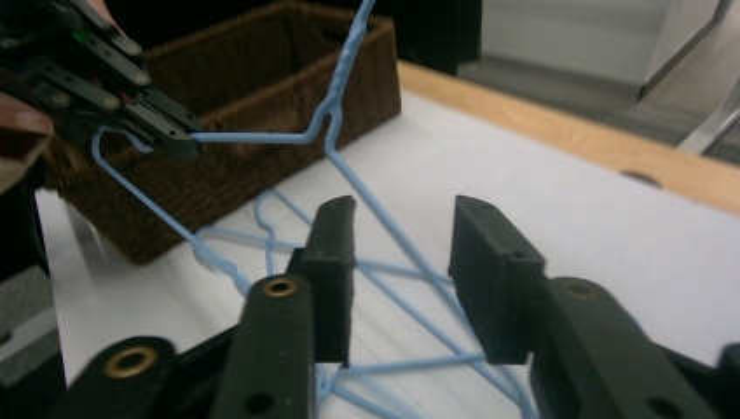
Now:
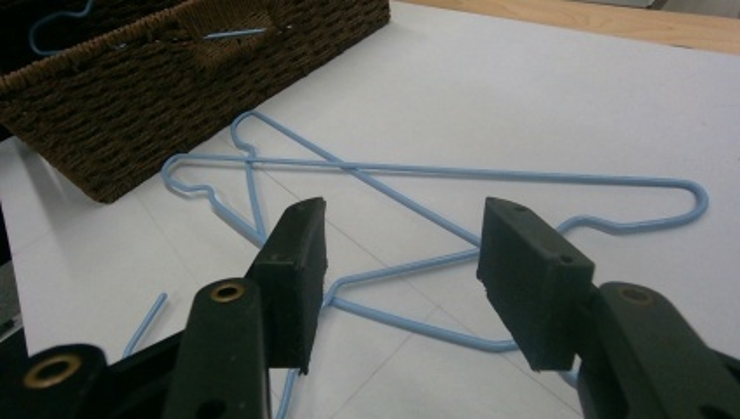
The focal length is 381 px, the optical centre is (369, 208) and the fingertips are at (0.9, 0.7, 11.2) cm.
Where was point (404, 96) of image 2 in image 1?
[406, 194]
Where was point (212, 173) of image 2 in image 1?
[235, 248]
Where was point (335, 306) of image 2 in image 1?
[335, 393]
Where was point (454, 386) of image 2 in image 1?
out of view
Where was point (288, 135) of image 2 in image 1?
[303, 219]
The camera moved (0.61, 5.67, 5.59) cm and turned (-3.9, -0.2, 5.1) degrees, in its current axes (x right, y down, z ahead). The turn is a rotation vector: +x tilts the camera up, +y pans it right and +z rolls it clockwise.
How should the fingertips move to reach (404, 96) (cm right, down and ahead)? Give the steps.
Same point in image 1: (406, 194)
Lens distortion: small
With the camera's turn undone = (406, 194) rotated by (3.9, 0.2, -5.1) degrees = (405, 165)
Shift in y = 165 - 96 = 69 px
Pixels from centre = 165 - 208 = -43 px
Depth = (focal length * move down - pixels from centre * move ahead) / shift = (381 * 5.67 - (-43) * 5.59) / 69 = (2160.27 - (-240.37)) / 69 = 2400.64 / 69 = 34.8 cm
Right of the camera = (x - centre x) * depth / focal length = (404 - 369) * 34.8 / 381 = 3.2 cm
Down from the camera = (y - centre y) * depth / focal length = (96 - 208) * 34.8 / 381 = -10.2 cm
Offset = (right, down, depth) - fingertips = (3.2, -10.2, 34.8) - (0.9, 0.7, 11.2) = (2.3, -10.9, 23.6) cm
Would closing now pinch that exact spot? no
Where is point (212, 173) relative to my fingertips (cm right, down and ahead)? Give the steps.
Same point in image 1: (235, 248)
Lens distortion: small
With the camera's turn undone = (235, 248) rotated by (3.9, 0.2, -5.1) degrees = (240, 234)
Shift in y = 234 - 173 = 61 px
Pixels from centre = 234 - 208 = 26 px
Depth = (focal length * move down - pixels from centre * move ahead) / shift = (381 * 5.67 - 26 * 5.59) / 61 = (2160.27 - 145.34) / 61 = 2014.93 / 61 = 33.0 cm
Right of the camera = (x - centre x) * depth / focal length = (212 - 369) * 33.0 / 381 = -13.6 cm
Down from the camera = (y - centre y) * depth / focal length = (173 - 208) * 33.0 / 381 = -3.0 cm
Offset = (right, down, depth) - fingertips = (-13.6, -3.0, 33.0) - (0.9, 0.7, 11.2) = (-14.5, -3.7, 21.8) cm
Would closing now pinch that exact spot? no
